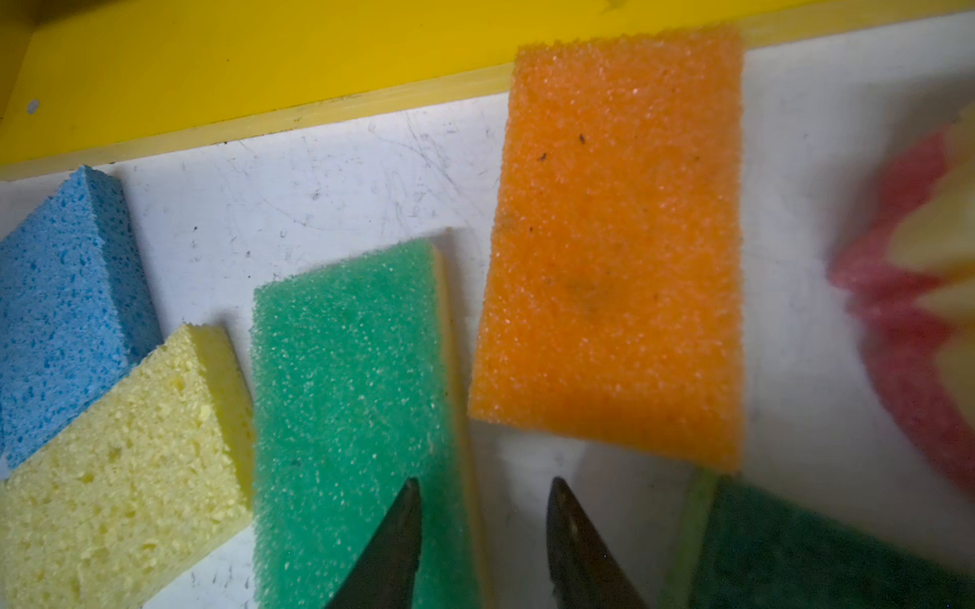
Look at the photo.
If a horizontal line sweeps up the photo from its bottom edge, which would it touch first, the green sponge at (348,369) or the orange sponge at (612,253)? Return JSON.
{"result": "the green sponge"}
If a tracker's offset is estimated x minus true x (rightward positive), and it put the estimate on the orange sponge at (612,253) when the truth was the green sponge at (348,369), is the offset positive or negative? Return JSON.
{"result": "positive"}
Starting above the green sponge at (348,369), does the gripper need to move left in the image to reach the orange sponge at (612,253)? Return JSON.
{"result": "no"}
